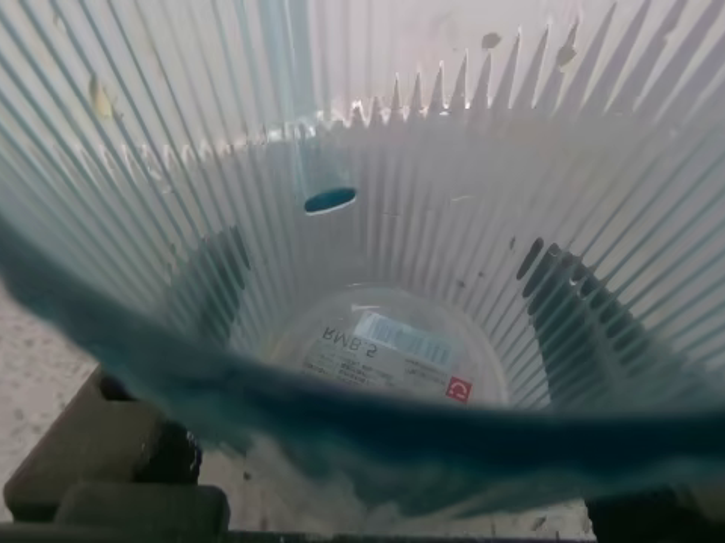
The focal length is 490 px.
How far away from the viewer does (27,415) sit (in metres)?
0.167

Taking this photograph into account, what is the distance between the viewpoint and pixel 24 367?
0.176 metres

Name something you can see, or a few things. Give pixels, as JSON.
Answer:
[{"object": "cup", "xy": [358, 272]}]

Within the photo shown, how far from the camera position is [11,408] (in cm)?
16.8

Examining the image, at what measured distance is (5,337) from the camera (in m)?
0.182

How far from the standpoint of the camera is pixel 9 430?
0.163 m
